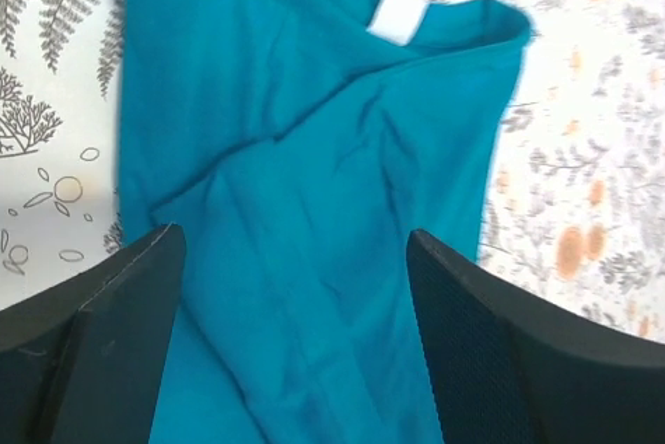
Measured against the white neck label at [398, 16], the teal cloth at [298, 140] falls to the left in the image.
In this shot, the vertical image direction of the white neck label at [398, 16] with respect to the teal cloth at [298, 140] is up.
